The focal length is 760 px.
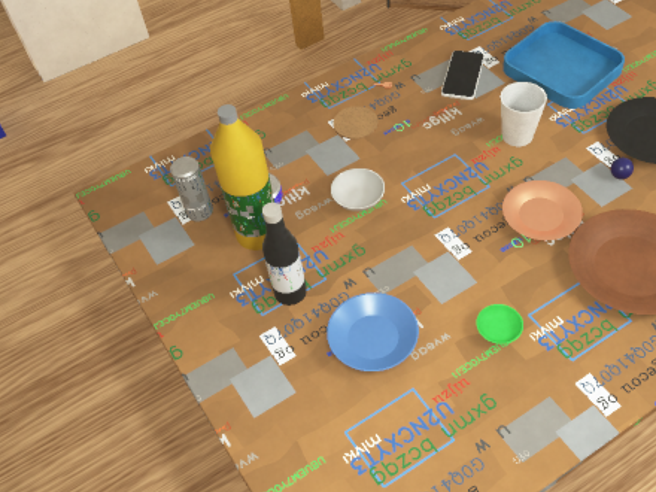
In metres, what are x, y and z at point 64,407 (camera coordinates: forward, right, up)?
(2.068, -0.714, -0.440)

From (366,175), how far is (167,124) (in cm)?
139.5

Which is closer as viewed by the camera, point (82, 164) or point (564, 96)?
point (564, 96)

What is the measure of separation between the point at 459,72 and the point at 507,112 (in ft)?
0.82

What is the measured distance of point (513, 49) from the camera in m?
1.70

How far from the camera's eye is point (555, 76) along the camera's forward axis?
5.478ft

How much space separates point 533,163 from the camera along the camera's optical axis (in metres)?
1.52

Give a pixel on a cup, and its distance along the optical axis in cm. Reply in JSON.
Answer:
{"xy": [521, 123], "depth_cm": 149.2}

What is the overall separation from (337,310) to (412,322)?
132 millimetres

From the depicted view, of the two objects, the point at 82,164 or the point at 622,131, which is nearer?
the point at 622,131

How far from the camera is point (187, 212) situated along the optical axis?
1492 mm

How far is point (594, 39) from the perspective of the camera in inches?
66.66

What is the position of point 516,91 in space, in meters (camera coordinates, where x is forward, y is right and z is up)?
(1.532, 0.381, 0.311)

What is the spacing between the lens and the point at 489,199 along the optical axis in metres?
1.48

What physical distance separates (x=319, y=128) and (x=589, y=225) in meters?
0.60

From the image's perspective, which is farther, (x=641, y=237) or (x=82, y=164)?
(x=82, y=164)

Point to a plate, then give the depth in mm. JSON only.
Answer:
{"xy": [541, 210], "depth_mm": 1443}

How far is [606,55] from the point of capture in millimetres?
1693

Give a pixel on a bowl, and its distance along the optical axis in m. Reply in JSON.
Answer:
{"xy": [358, 190], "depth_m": 1.516}

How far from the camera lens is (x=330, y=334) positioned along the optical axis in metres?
1.30

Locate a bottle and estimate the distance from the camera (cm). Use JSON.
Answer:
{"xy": [242, 176], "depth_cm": 129.0}
